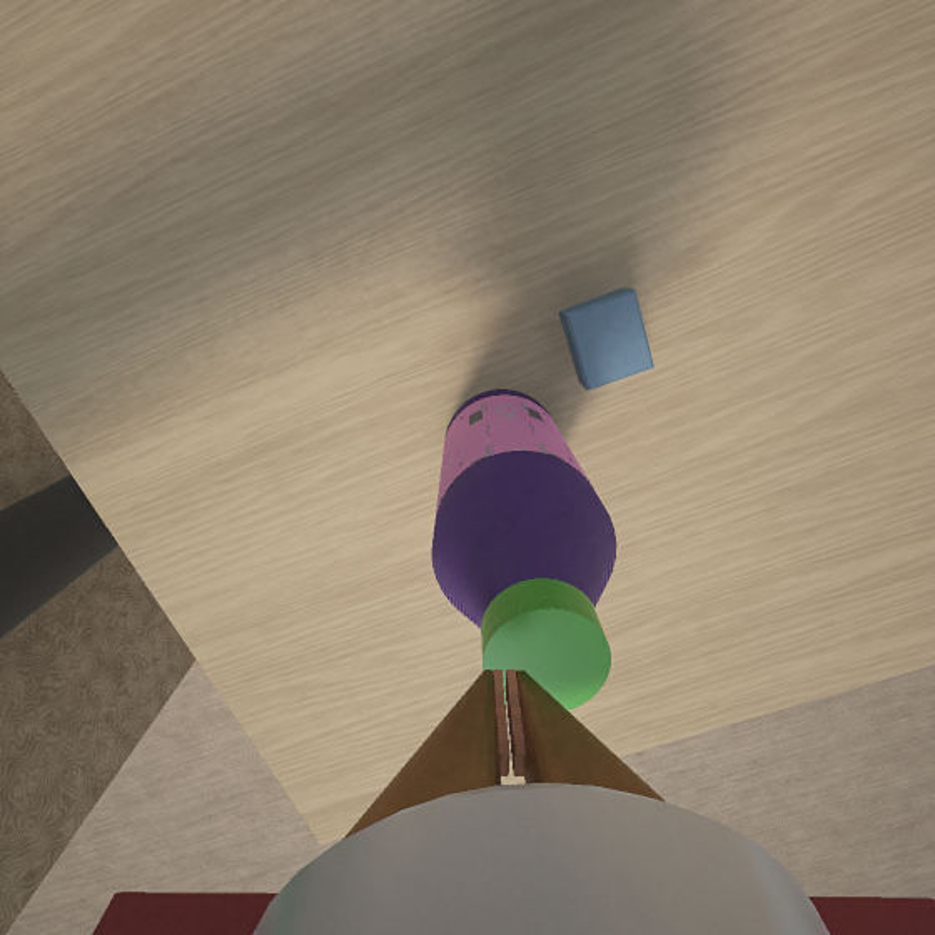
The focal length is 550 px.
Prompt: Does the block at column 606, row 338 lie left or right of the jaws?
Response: Right

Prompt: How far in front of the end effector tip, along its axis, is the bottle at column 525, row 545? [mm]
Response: 36 millimetres

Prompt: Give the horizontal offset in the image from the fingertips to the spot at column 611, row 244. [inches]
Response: 2.4 inches right

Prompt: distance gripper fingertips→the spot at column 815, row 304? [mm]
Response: 253 millimetres

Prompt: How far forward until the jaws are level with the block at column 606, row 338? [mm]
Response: 159 millimetres

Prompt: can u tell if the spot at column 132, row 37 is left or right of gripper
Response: Left

